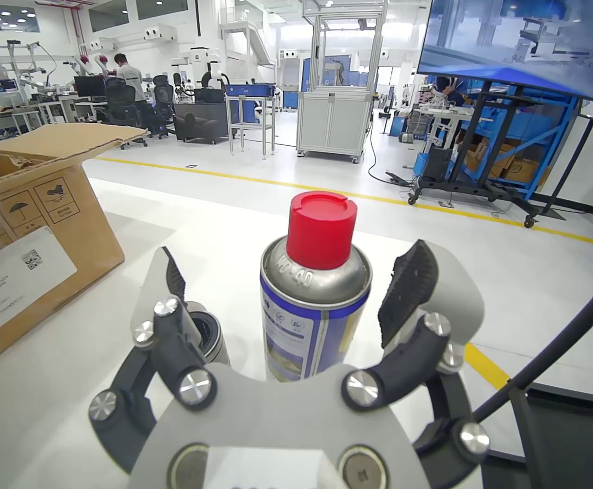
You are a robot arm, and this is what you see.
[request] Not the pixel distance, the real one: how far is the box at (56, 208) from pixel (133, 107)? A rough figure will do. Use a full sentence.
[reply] As the crow flies, the box at (56, 208) to pixel (133, 107) is 4.96 m.
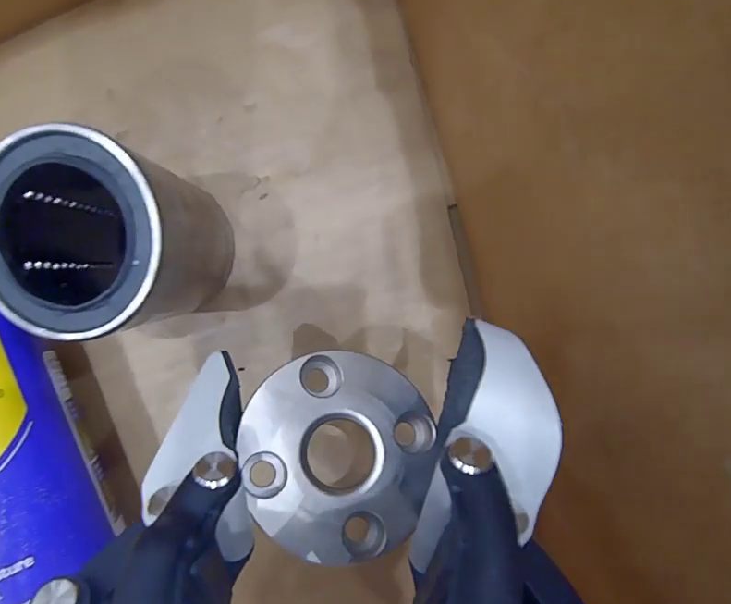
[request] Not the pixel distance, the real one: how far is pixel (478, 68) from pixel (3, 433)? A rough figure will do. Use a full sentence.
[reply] As the crow flies, pixel (478, 68) to pixel (3, 433) is 0.17 m.
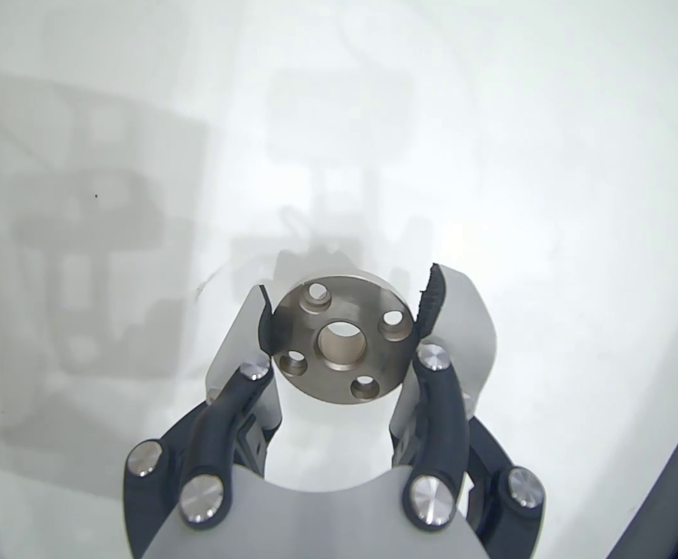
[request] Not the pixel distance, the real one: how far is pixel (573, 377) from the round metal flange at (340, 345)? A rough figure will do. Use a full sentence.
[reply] As the crow flies, pixel (573, 377) to the round metal flange at (340, 345) is 0.17 m.
